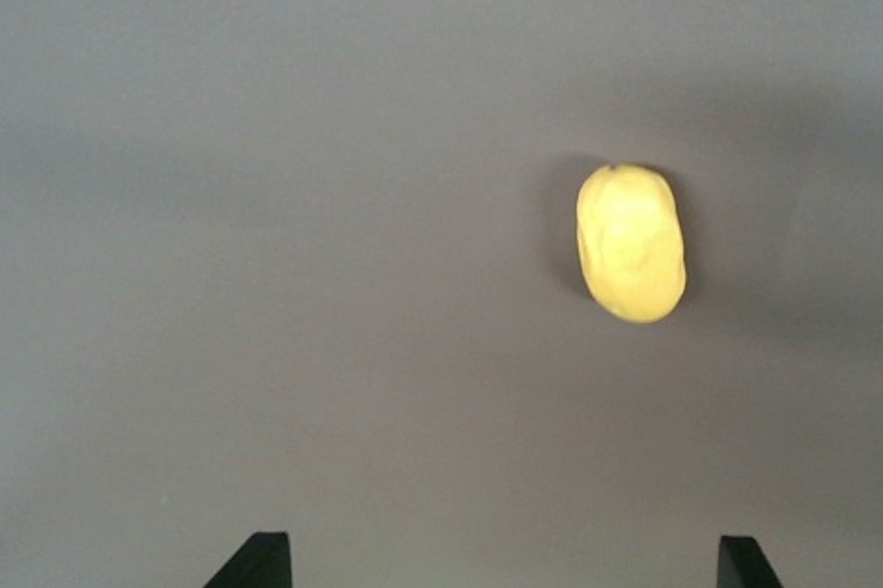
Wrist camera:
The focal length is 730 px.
Need to know how long the potato is before moving on. 8.4 cm
Is the potato small enough across to fit a 7.9 cm opening? Answer yes or no. Yes
Please tell me the depth of the potato as seen from the camera. 35.4 cm
